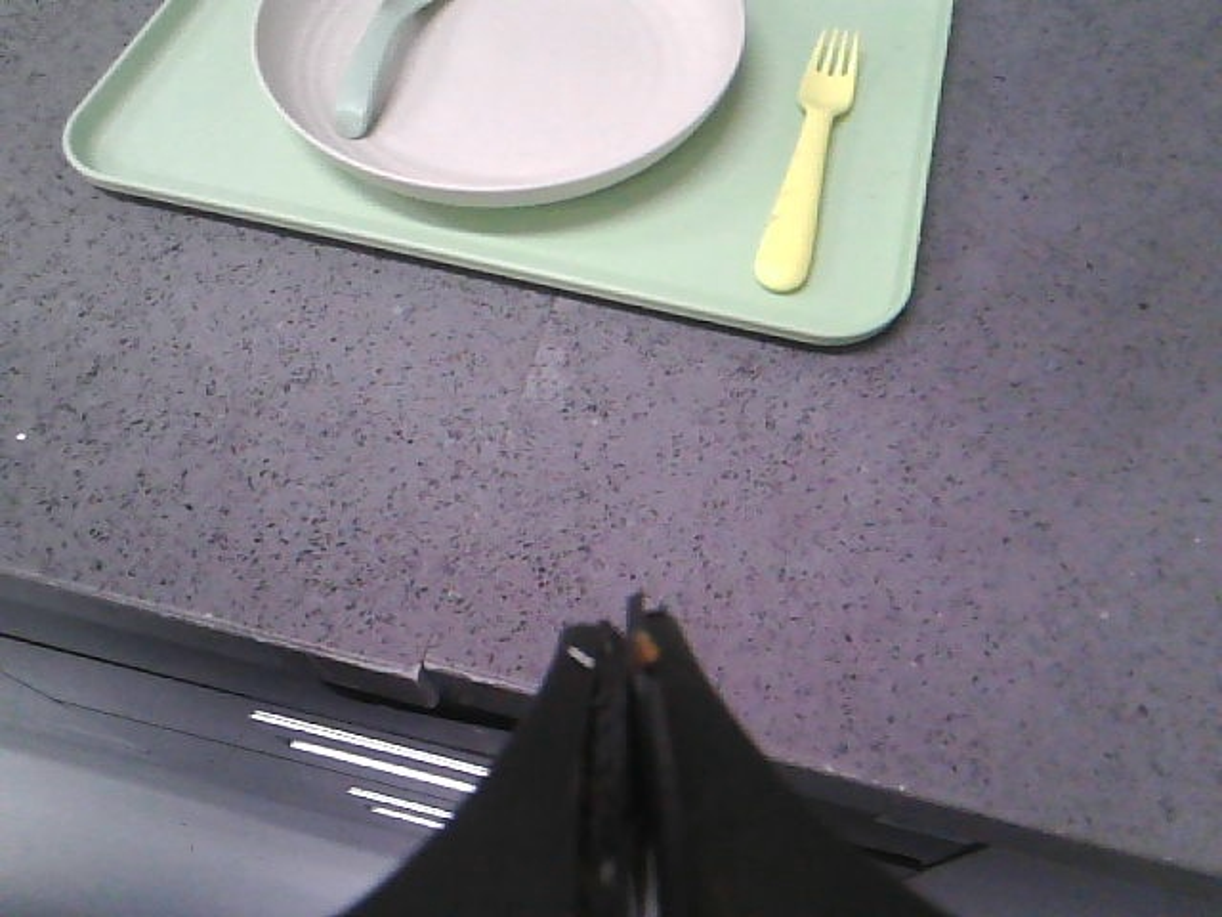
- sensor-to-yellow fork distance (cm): 39
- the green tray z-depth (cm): 44
